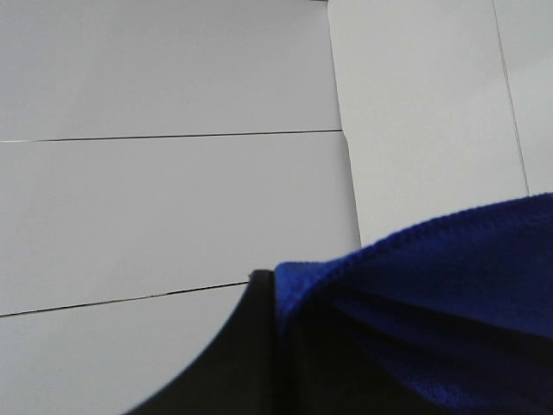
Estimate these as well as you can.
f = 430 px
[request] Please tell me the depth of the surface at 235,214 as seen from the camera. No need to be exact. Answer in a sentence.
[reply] In this image, the depth of the surface at 235,214 is roughly 110 cm.
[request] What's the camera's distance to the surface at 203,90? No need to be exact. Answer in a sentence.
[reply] The distance from the camera to the surface at 203,90 is 115 cm.
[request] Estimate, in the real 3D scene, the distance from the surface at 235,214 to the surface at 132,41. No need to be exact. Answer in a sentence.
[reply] The direct distance between the surface at 235,214 and the surface at 132,41 works out to 53 cm.
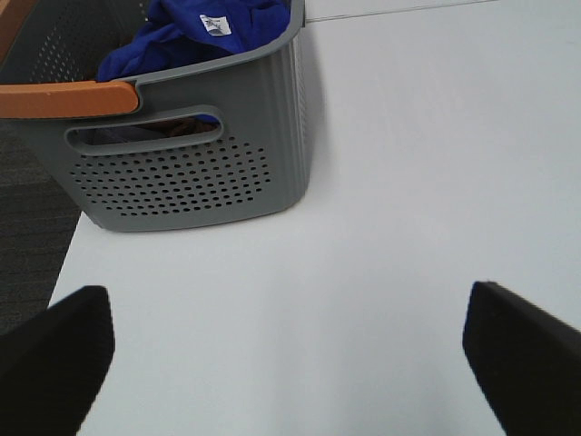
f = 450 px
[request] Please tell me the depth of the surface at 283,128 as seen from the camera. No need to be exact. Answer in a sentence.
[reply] In this image, the depth of the surface at 283,128 is roughly 37 cm.
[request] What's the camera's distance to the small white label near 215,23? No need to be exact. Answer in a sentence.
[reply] The distance from the camera to the small white label near 215,23 is 55 cm.
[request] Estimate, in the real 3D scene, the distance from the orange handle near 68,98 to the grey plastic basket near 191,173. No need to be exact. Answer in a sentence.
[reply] The direct distance between the orange handle near 68,98 and the grey plastic basket near 191,173 works out to 11 cm.
